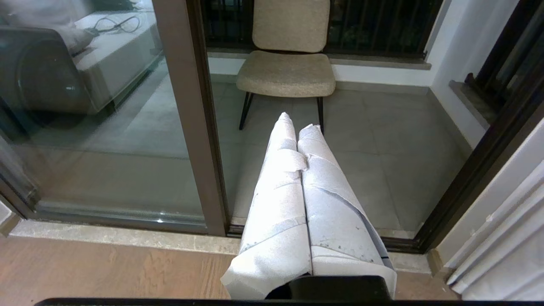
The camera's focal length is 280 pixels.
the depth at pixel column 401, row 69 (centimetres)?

231.8cm

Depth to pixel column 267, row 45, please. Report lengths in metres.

2.038m

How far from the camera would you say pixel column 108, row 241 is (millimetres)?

1260mm

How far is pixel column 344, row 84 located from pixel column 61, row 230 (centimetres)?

220.0cm

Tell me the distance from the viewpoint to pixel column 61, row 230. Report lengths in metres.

1.303m

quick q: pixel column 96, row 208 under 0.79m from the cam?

nope

